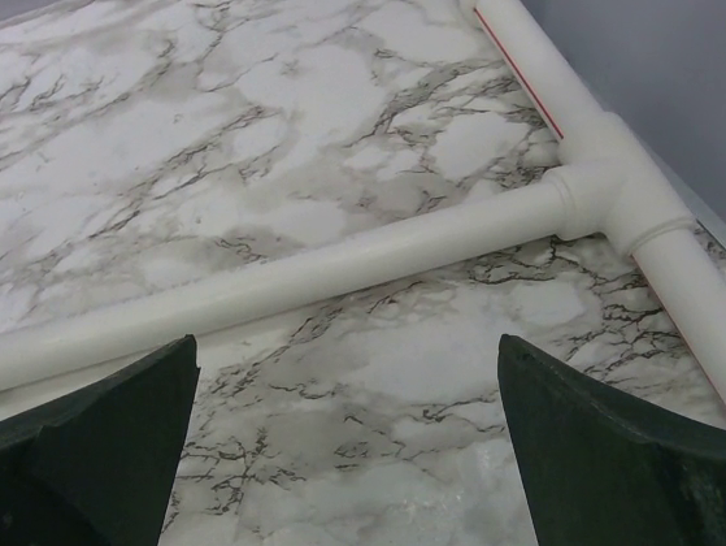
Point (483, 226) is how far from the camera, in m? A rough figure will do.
Around 0.23 m.
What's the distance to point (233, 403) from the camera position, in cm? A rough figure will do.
About 23 cm.
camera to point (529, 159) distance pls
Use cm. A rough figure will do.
It's roughly 28 cm from the lens.
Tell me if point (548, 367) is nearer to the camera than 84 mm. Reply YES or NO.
NO.
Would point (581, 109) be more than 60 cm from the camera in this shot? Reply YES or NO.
NO.
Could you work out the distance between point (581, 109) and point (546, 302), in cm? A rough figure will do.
They're about 10 cm apart.
